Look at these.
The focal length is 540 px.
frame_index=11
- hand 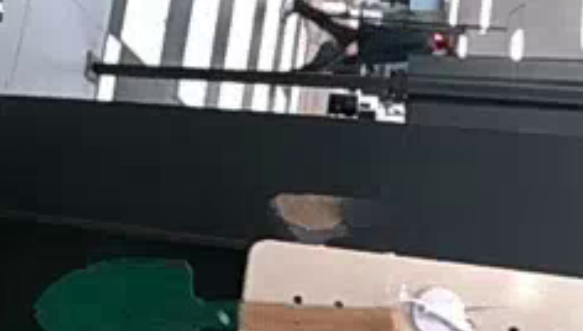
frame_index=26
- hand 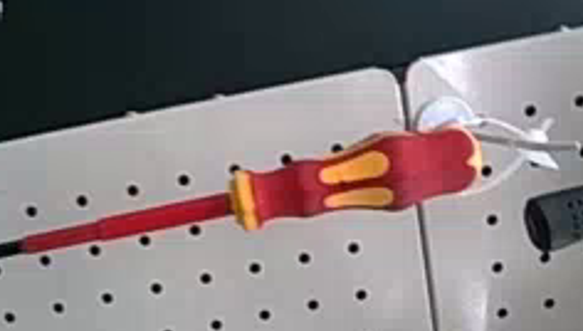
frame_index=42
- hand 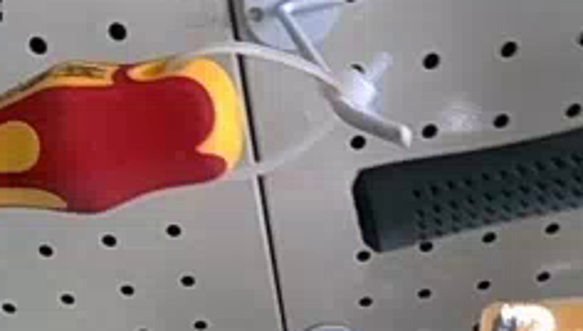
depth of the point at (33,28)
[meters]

0.19 metres

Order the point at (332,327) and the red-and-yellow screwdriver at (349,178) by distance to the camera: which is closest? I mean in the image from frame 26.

The red-and-yellow screwdriver at (349,178)

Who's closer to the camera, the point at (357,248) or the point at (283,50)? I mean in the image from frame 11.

The point at (357,248)

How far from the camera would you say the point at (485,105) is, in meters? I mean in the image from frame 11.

1.65 metres

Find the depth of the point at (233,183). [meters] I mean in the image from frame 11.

0.44 metres

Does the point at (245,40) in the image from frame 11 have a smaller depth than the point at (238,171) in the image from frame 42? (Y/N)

N

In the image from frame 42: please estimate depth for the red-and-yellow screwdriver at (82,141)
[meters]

0.10 metres

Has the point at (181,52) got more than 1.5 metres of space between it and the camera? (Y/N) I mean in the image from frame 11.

Y

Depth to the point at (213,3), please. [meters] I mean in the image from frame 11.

2.77 metres

